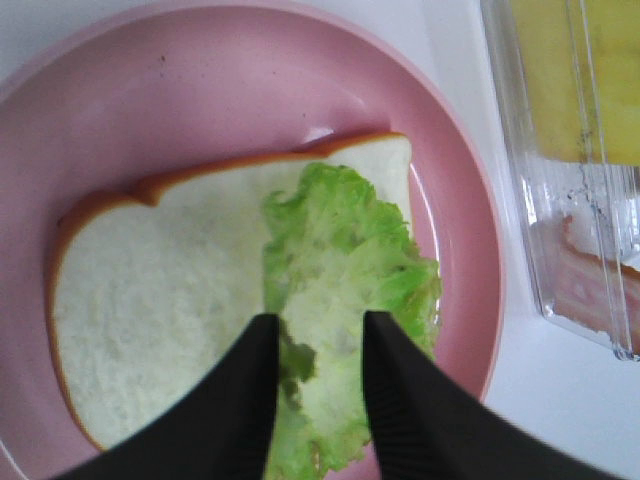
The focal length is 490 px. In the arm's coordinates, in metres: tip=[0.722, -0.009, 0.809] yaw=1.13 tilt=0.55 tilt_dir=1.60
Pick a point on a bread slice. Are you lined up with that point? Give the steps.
Bread slice: at (154, 289)
Spot straight below the gripper: (244, 297)
Error right in the picture ≈ -0.027 m
Error up in the picture ≈ 0.006 m
Picture right, in the arm's axes = (cos(yaw), sin(yaw)) = (cos(1.13), sin(1.13)) = (0.427, 0.904)
Picture up, in the arm's axes = (-sin(yaw), cos(yaw)) = (-0.904, 0.427)
Move = error right × picture right + error up × picture up = -0.027 × (0.427, 0.904) + 0.006 × (-0.904, 0.427) = (-0.017, -0.022) m
Goal = tip + move = (0.722, -0.009) + (-0.017, -0.022) = (0.705, -0.031) m
Length of the move = √((-0.017)² + (-0.022)²) = 0.028 m
Lined up (within 0.02 m)? 0.028 ≥ 0.02, so no
